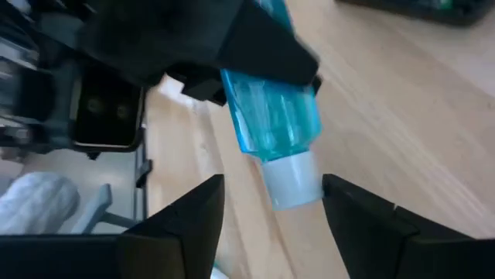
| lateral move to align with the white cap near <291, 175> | 0.6 centimetres right. |
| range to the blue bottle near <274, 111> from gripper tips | 3.2 centimetres. |
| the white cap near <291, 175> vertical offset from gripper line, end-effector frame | 0.9 centimetres up. |
